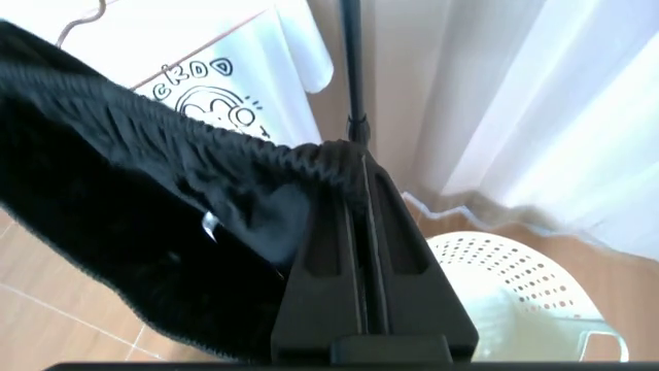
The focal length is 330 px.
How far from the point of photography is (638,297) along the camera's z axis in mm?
1058

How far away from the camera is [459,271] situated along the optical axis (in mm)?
1107

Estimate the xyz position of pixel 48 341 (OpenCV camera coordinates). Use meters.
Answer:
(-1.017, 0.570, 1.191)

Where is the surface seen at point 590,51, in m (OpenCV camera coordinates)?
(0.412, -0.210, 0.528)

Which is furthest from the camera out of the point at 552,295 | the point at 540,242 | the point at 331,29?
the point at 540,242

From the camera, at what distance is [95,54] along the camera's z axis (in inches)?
17.02

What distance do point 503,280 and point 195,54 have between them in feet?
3.431

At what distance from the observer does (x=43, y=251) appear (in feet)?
4.480

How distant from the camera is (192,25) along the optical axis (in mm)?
467

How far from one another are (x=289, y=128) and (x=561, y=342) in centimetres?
83.5

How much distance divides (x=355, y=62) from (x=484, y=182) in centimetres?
80.1

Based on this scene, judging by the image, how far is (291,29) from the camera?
1.804 feet

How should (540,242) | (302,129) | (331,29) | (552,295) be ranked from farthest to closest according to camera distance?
1. (540,242)
2. (552,295)
3. (302,129)
4. (331,29)

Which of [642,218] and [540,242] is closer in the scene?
[642,218]

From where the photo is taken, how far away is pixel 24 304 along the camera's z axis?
1269mm

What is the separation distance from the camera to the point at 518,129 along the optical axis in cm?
75.1

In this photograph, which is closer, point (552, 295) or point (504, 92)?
point (504, 92)

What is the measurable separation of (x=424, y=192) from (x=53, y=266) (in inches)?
58.85

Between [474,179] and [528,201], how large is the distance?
0.170 meters

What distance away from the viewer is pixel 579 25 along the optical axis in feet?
1.648

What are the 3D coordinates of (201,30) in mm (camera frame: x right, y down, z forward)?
(-185, -220, 478)

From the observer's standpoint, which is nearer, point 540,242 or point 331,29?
point 331,29

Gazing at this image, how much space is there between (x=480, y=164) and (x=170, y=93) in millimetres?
768
